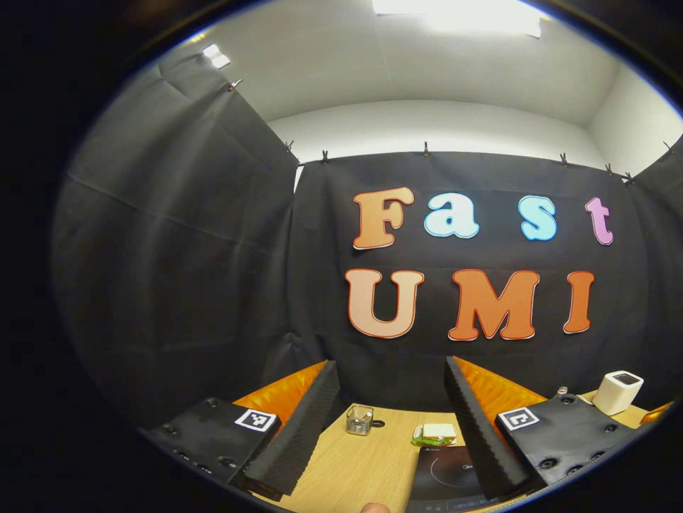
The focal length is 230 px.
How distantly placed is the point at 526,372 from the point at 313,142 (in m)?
2.152

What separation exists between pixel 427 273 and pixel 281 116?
239.4 cm

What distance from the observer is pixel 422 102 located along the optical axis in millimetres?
1428

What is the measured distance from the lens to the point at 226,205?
0.733m

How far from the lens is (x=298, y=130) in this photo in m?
1.801

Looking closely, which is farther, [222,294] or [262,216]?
[262,216]

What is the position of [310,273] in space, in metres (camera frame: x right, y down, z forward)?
(-0.144, 0.086, 1.036)

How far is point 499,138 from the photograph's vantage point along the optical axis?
1106 mm

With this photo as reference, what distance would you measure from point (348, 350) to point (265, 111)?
102.75 inches

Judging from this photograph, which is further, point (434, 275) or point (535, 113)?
point (535, 113)

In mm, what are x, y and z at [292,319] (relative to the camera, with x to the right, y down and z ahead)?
(-227, 314, 969)

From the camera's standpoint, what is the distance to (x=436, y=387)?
681 mm

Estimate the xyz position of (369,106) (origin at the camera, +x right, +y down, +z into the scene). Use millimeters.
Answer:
(164, -1500, 1592)

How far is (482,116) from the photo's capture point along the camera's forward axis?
1200mm

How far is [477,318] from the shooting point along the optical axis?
687 millimetres

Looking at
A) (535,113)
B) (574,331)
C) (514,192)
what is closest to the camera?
(574,331)

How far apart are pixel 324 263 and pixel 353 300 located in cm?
24.0

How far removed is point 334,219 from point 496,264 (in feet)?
2.497

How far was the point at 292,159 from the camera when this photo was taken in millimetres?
1185

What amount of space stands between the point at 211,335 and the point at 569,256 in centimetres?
135.9

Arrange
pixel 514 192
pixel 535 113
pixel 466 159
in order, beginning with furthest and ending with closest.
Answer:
pixel 535 113, pixel 466 159, pixel 514 192

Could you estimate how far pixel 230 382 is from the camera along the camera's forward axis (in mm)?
587

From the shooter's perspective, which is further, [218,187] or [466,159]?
[466,159]
